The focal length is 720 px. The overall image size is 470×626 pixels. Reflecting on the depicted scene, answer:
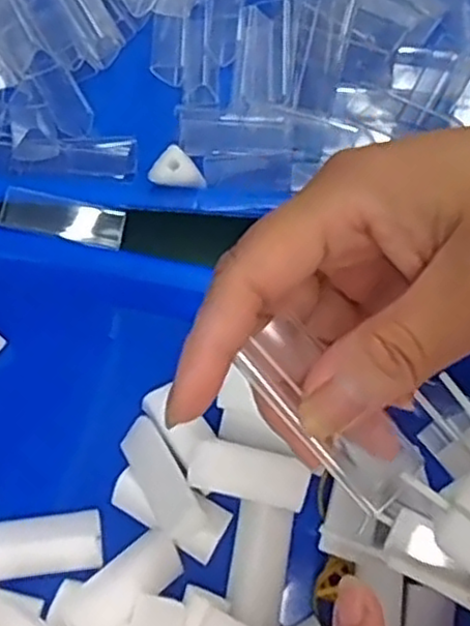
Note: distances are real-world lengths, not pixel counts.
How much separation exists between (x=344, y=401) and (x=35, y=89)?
0.250 meters

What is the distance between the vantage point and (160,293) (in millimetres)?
312

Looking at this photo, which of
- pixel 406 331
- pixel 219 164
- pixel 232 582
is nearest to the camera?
pixel 406 331

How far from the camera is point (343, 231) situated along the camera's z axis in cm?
18.4

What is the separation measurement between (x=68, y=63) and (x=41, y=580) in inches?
9.27

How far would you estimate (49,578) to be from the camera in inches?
11.67

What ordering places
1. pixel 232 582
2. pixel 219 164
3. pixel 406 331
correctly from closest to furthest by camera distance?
pixel 406 331 → pixel 232 582 → pixel 219 164

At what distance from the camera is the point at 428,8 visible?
33.8cm

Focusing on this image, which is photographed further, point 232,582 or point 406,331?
point 232,582

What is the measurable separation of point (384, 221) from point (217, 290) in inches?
1.82

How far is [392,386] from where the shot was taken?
0.180m

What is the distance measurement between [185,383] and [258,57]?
0.222 metres

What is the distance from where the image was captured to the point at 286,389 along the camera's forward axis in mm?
204

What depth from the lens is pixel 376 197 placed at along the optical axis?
0.596 ft

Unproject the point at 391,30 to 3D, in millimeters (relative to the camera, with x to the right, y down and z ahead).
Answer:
(77, -138, 339)

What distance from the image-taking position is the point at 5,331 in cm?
32.7

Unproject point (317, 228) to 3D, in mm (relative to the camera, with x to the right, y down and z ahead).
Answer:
(21, -22, 184)

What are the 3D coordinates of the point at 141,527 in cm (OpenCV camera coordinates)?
(-3.8, 8.5, 30.1)

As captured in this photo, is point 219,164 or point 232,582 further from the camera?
point 219,164

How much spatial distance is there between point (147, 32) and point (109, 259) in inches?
5.38

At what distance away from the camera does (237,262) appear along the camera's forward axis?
0.616 feet

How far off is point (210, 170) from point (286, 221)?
0.163 m
